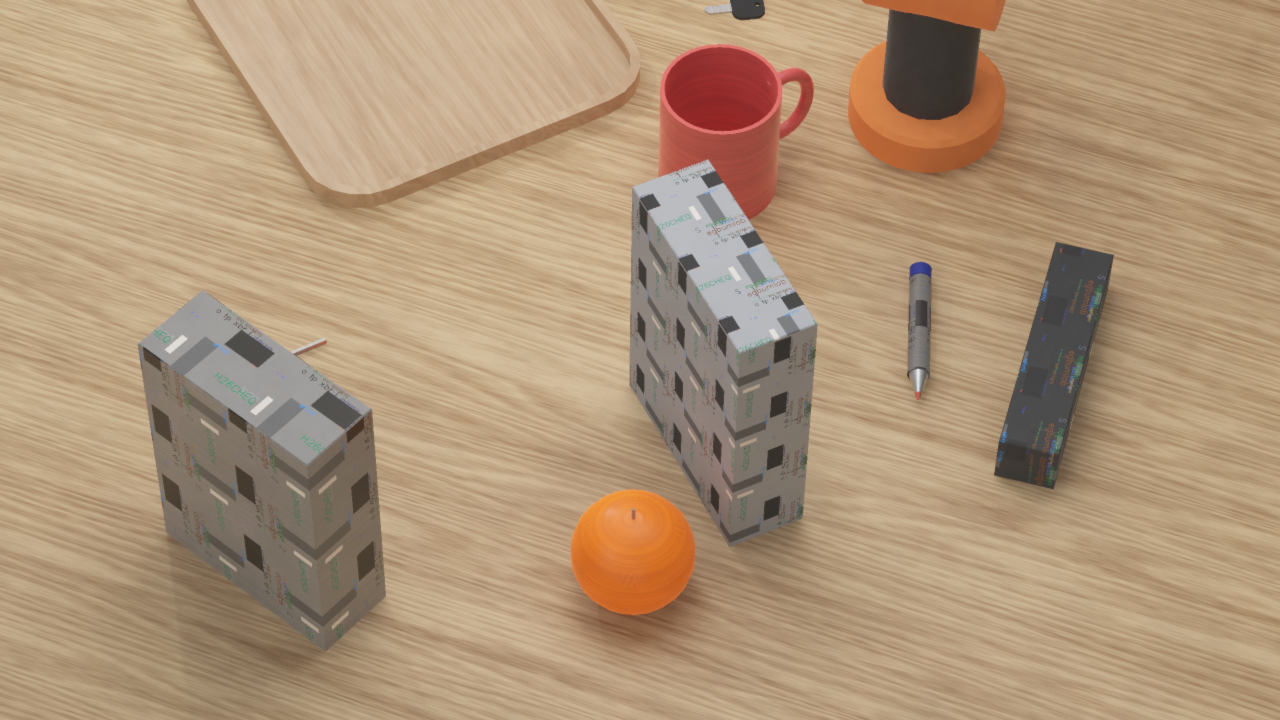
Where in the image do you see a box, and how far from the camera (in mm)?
[720, 352], 2382 mm

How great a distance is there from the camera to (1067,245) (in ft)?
8.64

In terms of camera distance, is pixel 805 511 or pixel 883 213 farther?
pixel 883 213

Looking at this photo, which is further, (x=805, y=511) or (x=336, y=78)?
(x=336, y=78)

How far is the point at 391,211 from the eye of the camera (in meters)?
2.70

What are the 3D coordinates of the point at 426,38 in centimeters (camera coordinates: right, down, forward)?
(-16.2, -24.4, 280.2)

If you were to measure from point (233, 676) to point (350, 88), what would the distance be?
1.734 ft

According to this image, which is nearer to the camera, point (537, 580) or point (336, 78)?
point (537, 580)

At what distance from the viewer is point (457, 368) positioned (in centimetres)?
260.8

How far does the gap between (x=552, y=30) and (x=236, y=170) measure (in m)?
0.27

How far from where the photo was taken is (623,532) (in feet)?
7.97

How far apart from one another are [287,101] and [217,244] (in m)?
0.14

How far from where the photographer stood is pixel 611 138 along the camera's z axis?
108.08 inches

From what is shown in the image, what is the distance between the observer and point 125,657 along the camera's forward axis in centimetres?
245.3

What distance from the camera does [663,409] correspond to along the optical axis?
2.54 m

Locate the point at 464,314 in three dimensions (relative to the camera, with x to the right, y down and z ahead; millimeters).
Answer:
(-126, -33, 2639)

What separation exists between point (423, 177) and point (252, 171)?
12.9cm

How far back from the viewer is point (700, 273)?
238.7cm
